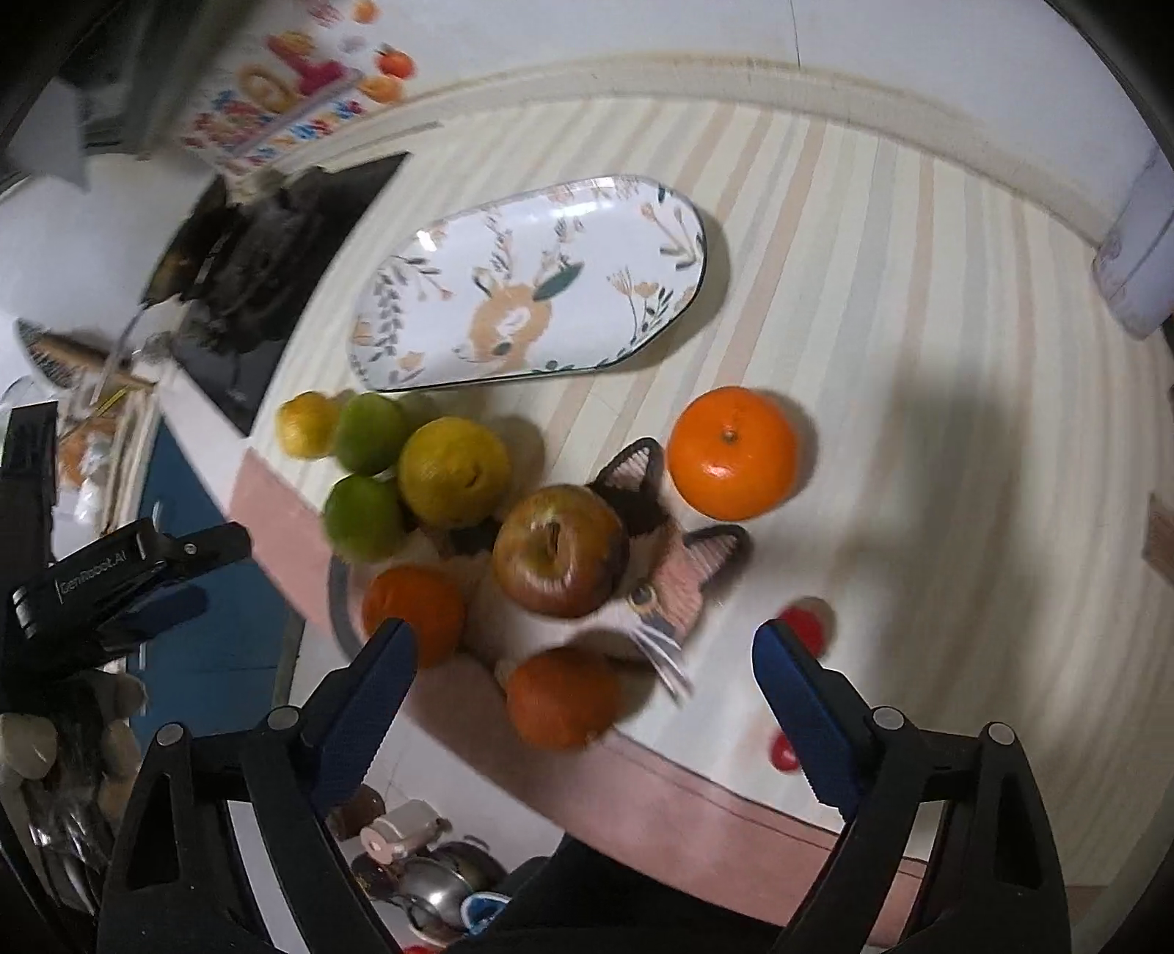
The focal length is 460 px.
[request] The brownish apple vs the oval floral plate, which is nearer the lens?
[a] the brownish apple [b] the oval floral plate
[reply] [a]
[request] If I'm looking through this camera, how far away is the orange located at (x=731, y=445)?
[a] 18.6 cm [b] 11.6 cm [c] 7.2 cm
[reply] [a]
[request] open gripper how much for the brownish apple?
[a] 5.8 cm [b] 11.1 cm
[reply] [a]
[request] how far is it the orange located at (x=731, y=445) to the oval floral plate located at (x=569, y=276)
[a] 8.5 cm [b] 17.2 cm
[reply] [b]
